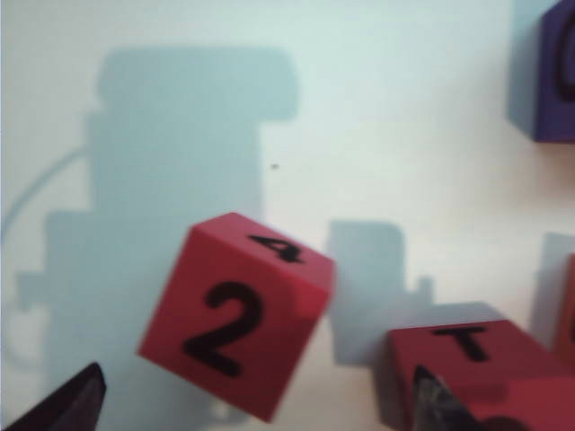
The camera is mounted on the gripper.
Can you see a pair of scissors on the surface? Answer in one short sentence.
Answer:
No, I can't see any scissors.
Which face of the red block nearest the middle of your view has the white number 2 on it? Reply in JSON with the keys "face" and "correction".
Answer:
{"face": "the large face turned towards the camera", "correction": "The number 2 is black, not white."}
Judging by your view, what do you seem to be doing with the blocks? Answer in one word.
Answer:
Grasping
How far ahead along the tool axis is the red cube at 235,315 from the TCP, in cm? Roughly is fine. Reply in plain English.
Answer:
4 centimeters forward.
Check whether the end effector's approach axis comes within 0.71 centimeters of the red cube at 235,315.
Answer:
No
